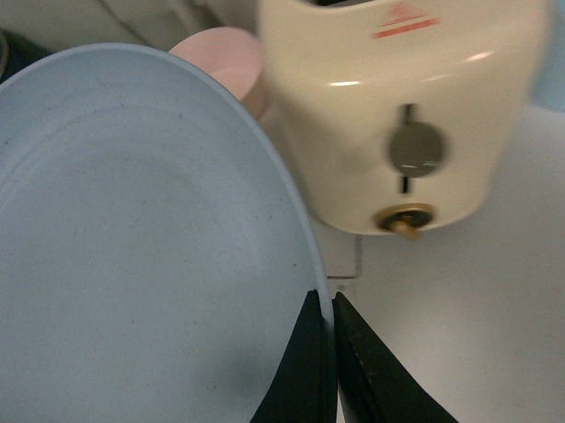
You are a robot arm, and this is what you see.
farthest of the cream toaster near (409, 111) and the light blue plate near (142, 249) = The cream toaster.
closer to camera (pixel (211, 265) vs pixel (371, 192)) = Pixel (211, 265).
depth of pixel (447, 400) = 22.2 centimeters.
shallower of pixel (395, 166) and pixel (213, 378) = Pixel (213, 378).
